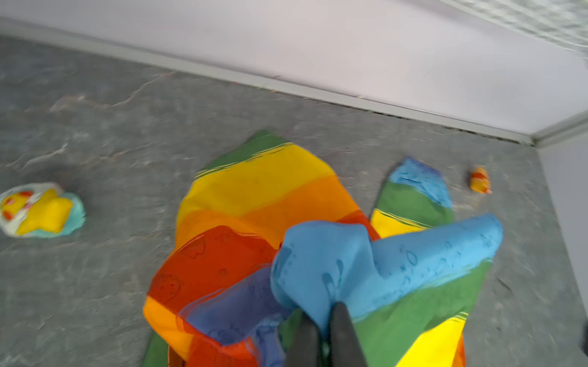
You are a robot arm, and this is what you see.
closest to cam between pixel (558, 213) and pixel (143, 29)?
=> The closer one is pixel (143, 29).
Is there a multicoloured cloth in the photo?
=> Yes, there is.
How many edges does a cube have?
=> A cube has twelve edges.
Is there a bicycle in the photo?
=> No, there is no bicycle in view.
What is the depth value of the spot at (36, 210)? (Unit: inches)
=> It's 9.8 inches away.
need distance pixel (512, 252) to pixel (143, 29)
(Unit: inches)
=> The distance is about 28.3 inches.
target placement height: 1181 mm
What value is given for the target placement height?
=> The target placement height is given as 1181 mm.
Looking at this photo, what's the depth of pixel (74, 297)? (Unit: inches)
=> About 11.0 inches.
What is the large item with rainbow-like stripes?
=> A piece of cloth.
